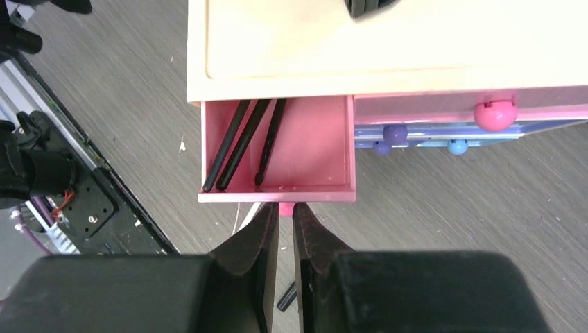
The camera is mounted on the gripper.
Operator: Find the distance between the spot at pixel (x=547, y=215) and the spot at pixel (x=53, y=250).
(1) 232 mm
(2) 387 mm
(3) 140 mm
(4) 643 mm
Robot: 4
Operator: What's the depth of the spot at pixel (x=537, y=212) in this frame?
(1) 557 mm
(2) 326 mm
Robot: 2
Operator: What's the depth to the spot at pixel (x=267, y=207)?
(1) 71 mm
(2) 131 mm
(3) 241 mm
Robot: 2
